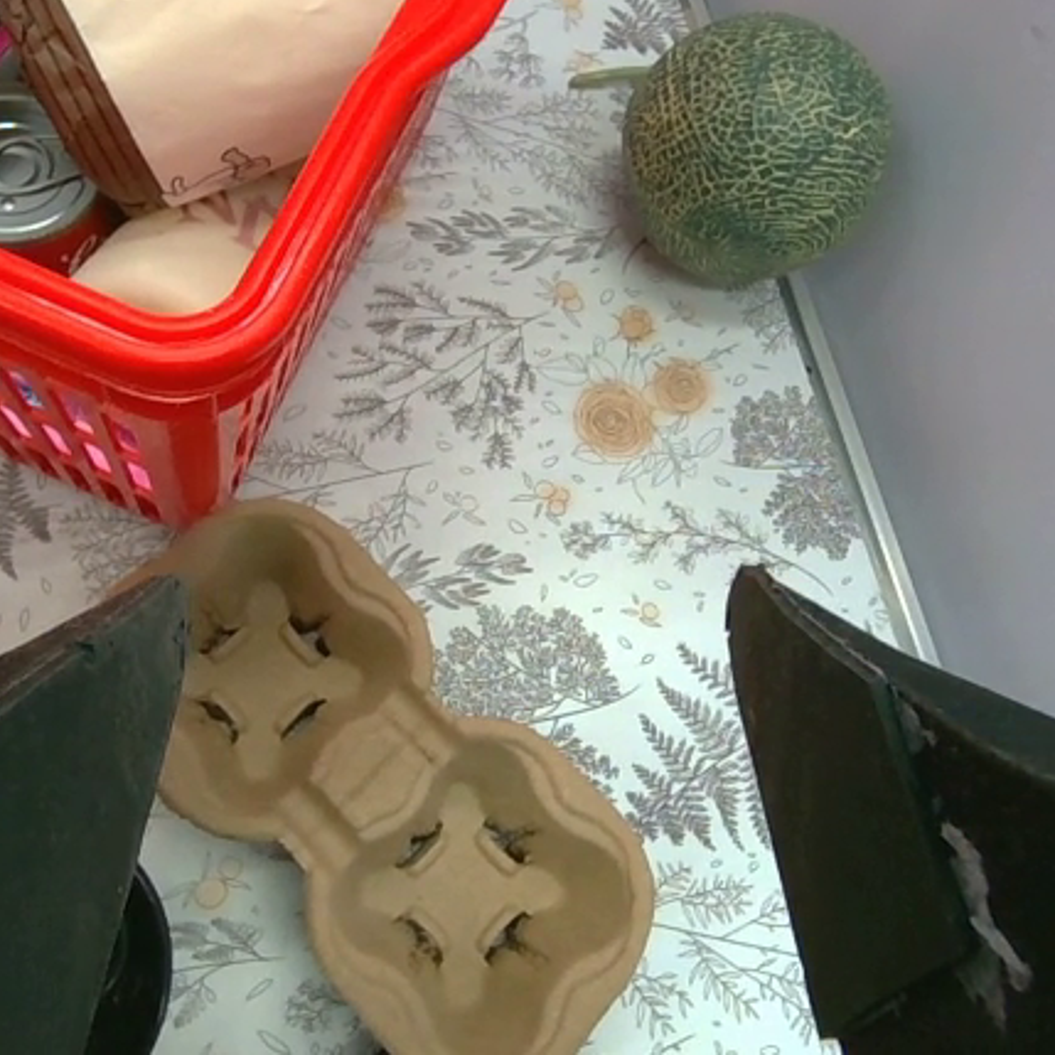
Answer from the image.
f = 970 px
Along the camera's viewing axis, the brown pulp cup carrier at pixel (x=478, y=884) is 35.5 centimetres out.
A grasp on the melon requires a jaw opening of about 11.5 centimetres.
The segment joining the brown pulp cup carrier at pixel (x=478, y=884) and the melon at pixel (x=756, y=126) has a length of 32.1 centimetres.
